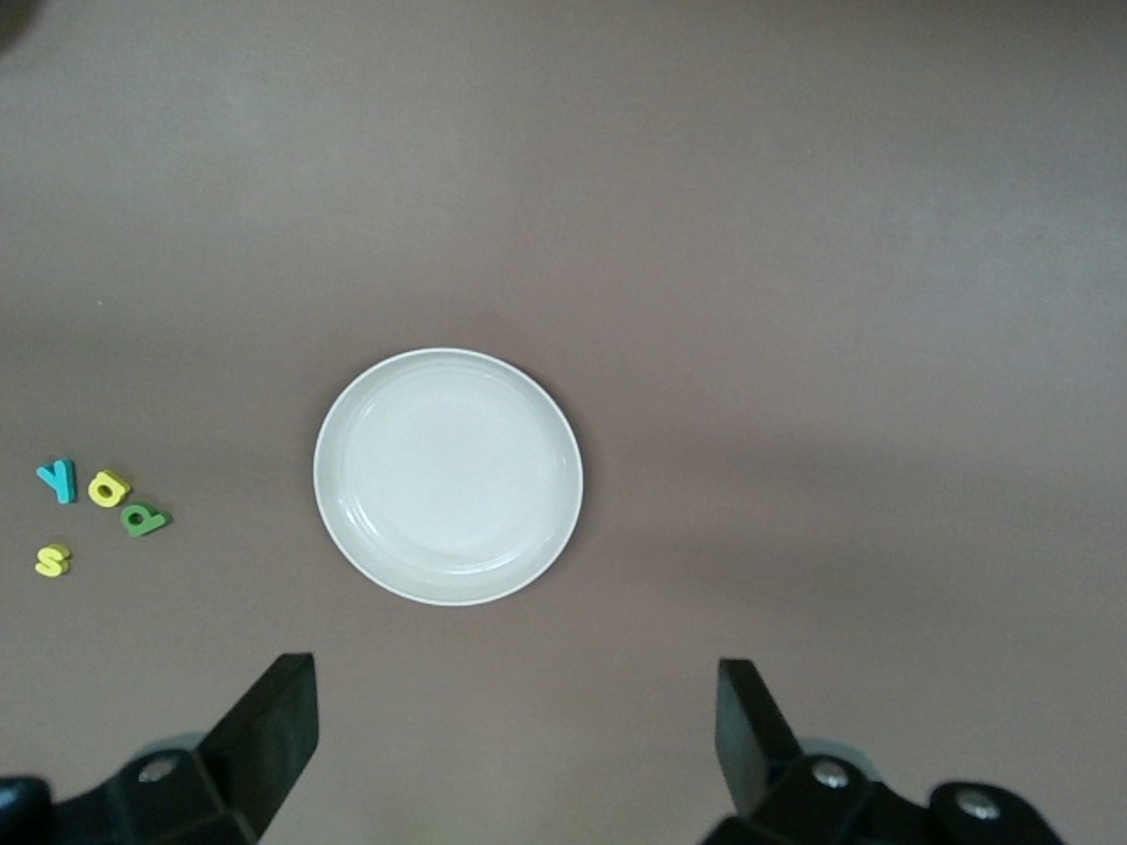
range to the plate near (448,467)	521 millimetres
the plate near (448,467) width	199 millimetres
